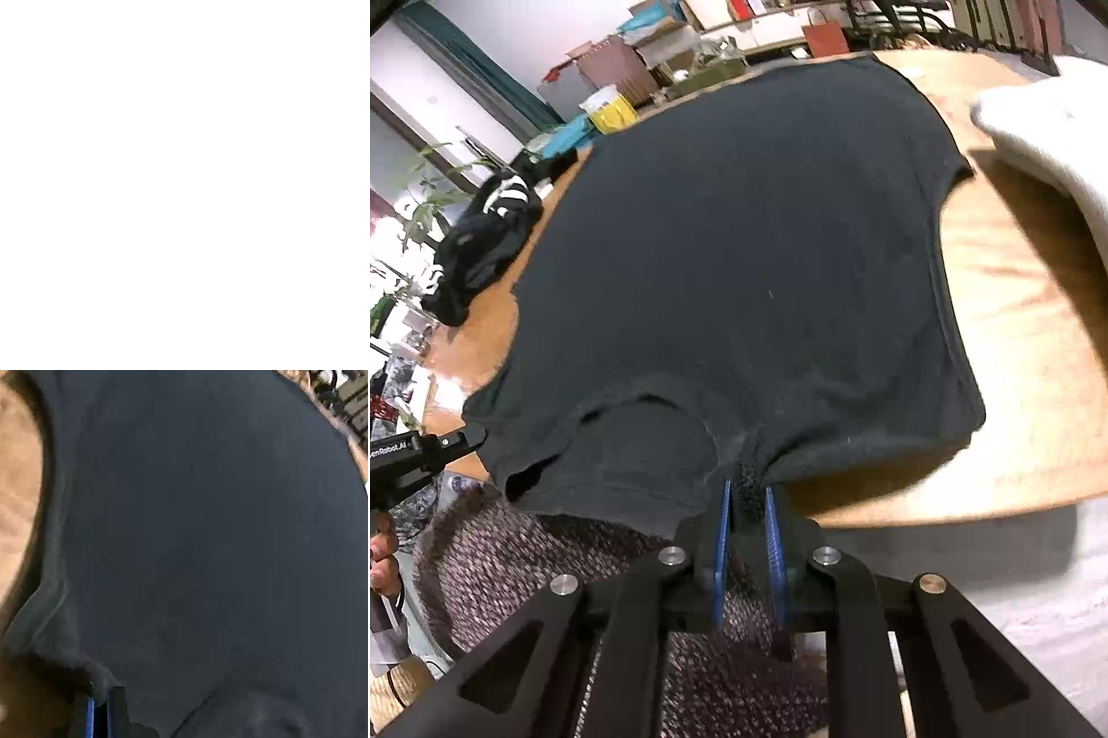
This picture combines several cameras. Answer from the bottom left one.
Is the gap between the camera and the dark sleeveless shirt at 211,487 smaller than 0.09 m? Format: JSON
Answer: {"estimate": false}
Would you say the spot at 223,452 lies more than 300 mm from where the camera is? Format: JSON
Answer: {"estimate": false}
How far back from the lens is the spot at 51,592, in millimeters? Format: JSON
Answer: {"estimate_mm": 101}
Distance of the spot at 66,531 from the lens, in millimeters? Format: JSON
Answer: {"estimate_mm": 117}
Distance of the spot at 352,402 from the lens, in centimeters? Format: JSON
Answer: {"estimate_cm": 226.3}
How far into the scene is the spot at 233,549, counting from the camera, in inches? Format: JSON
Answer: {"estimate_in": 6.5}
